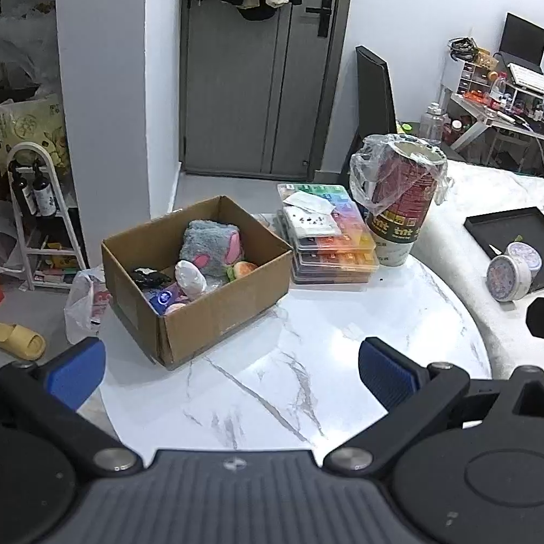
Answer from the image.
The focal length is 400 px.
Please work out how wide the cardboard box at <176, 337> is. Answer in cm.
Around 22.4 centimetres.
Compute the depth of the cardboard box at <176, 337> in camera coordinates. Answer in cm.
Around 43.8 centimetres.
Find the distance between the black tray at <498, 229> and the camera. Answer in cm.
Around 120.4 centimetres.
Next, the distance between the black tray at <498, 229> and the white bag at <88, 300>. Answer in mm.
Around 1370 millimetres.
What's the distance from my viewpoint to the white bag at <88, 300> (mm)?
Around 1096 millimetres.
